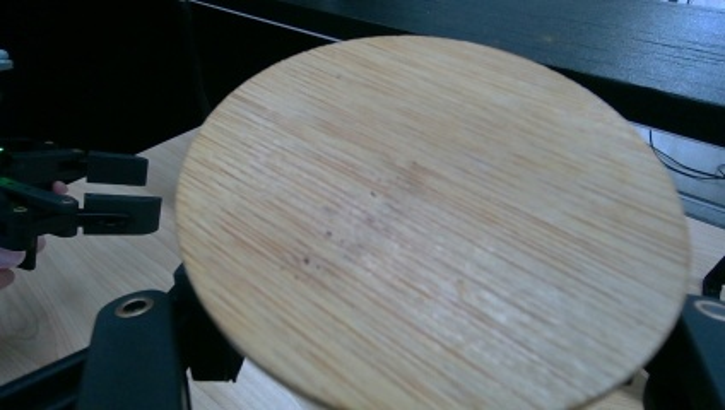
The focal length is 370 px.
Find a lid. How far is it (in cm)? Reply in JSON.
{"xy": [428, 222], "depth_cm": 6.9}
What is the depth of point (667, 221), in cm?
6.8
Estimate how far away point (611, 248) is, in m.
0.065
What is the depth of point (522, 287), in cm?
6.1
